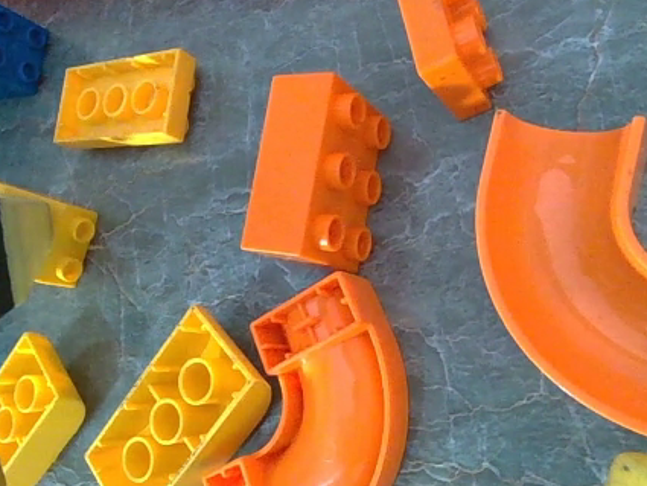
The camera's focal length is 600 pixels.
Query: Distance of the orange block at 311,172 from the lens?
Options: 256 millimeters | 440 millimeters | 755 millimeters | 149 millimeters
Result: 149 millimeters
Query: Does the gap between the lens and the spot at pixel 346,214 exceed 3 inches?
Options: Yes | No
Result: Yes
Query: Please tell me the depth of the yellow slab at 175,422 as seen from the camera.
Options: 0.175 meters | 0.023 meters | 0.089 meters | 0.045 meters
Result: 0.175 meters
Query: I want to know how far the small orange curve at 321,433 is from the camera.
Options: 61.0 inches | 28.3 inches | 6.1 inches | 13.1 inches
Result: 6.1 inches
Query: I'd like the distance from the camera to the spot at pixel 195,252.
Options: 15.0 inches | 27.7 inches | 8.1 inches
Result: 8.1 inches
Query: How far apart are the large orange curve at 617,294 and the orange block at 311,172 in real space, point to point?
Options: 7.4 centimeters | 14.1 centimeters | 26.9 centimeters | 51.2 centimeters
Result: 7.4 centimeters
